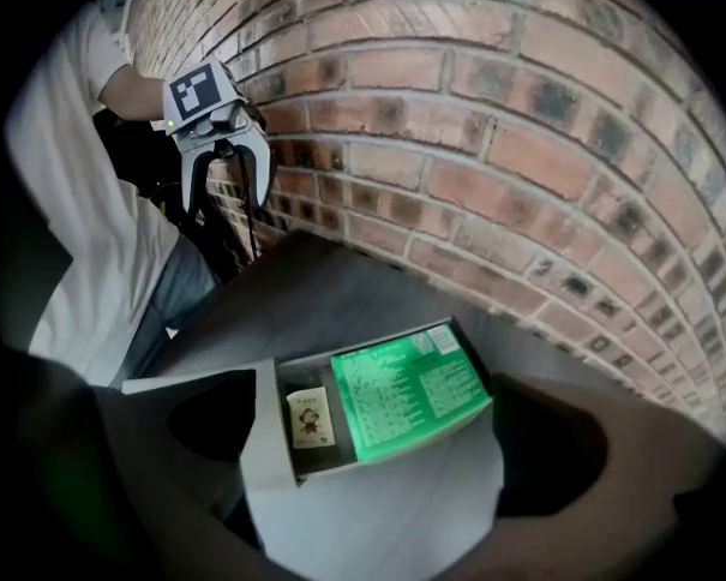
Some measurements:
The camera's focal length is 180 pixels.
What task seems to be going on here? Someone seems to be using hand-held grippers to pack items into an open box or take them out.
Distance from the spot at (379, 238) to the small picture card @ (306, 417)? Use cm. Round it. 28
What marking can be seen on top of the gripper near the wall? It has a black-and-white square marker with a blocky pattern.
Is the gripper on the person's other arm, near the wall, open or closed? It's open.
